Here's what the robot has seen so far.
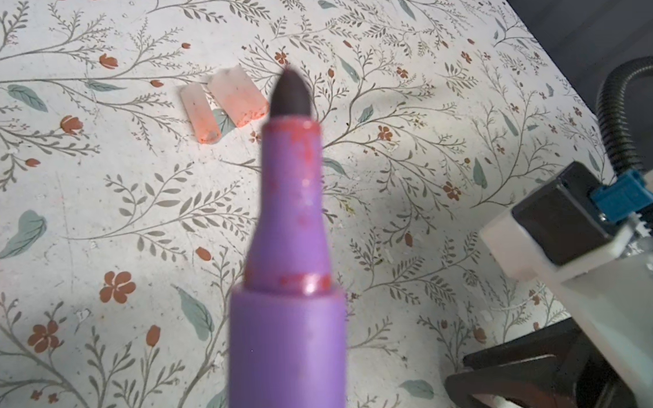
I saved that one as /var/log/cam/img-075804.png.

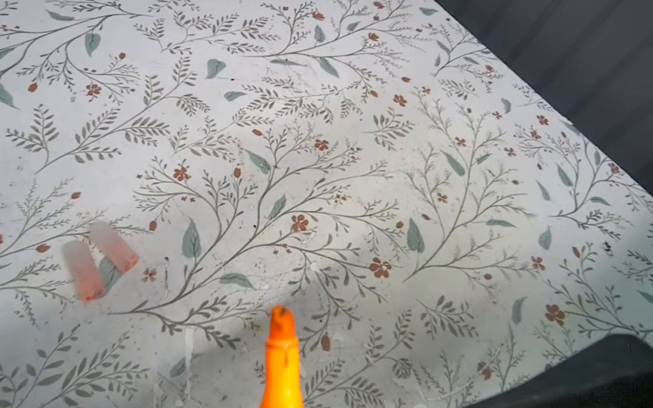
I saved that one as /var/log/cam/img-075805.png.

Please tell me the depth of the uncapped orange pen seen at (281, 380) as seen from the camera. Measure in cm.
8.9 cm
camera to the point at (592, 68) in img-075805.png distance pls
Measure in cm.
55.5 cm
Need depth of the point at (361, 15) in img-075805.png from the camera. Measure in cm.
52.8 cm
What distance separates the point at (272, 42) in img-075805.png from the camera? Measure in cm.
44.2 cm
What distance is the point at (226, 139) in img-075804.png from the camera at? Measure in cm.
25.8 cm
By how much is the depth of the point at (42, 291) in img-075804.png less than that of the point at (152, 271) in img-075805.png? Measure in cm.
9.9 cm
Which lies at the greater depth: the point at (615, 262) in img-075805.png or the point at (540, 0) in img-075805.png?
The point at (540, 0) in img-075805.png
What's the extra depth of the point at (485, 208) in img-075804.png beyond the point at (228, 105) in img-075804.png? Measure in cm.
10.8 cm
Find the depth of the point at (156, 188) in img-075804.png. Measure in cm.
21.7 cm
